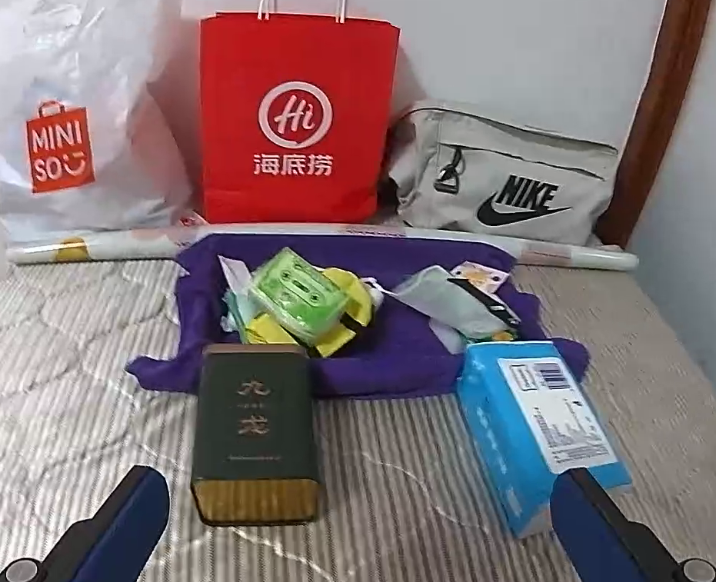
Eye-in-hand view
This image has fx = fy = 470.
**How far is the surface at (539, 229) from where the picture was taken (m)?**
The surface at (539, 229) sits about 0.626m away.

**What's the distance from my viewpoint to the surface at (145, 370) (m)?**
Close to 0.359m.

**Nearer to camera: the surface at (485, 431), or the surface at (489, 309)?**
The surface at (485, 431) is closer to the camera.

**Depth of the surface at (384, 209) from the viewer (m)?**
Looks like 0.698m.

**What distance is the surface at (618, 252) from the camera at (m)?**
It's 0.658m away.

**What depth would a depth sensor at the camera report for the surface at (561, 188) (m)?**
I'd say 0.614m.

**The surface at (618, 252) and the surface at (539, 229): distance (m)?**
Roughly 0.157m in a straight line.

